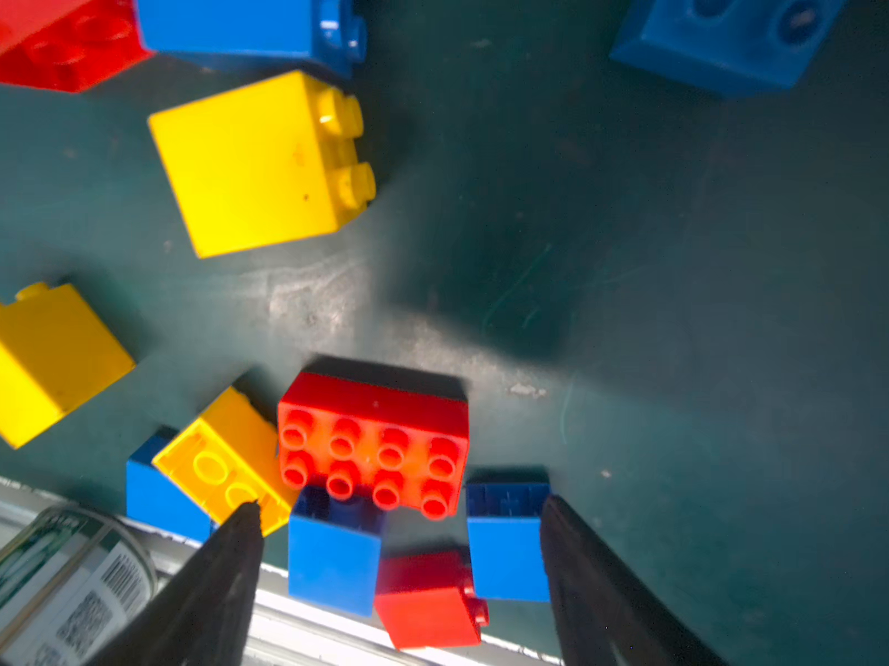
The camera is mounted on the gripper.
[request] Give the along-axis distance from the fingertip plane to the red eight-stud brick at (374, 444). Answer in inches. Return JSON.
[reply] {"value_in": 1.2}
